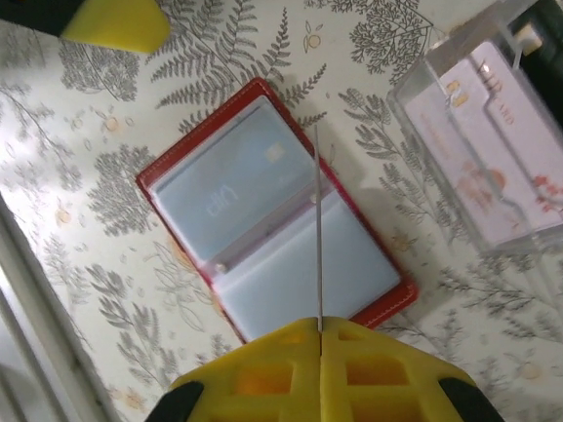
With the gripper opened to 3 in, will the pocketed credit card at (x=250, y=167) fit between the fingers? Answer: yes
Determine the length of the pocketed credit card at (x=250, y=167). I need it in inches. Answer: 3.7 in
